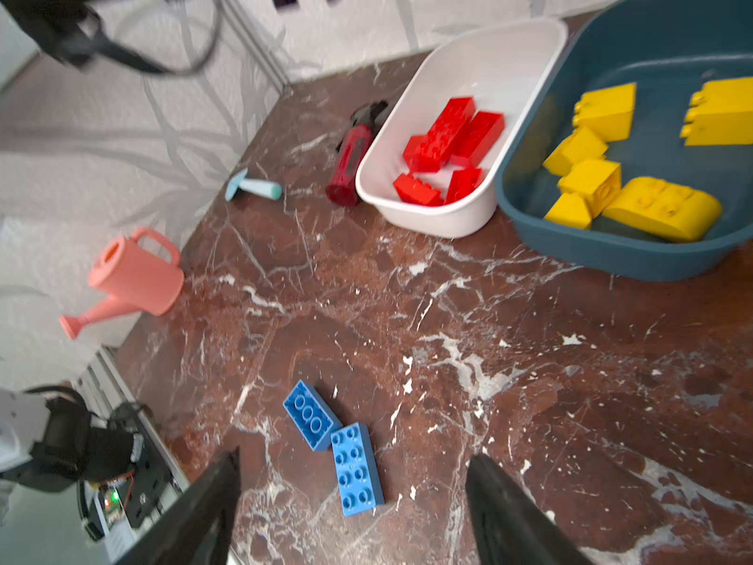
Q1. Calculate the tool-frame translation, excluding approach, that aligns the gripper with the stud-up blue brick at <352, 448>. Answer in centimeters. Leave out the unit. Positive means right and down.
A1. [0.6, 16.4]

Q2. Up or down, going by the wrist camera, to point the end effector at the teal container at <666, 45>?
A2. up

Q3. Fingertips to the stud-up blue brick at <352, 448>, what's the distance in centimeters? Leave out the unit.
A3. 21.0

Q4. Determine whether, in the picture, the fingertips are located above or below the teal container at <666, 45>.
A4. below

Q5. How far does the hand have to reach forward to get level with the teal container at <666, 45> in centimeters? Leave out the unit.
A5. 29.7

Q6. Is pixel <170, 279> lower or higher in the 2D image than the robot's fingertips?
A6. higher

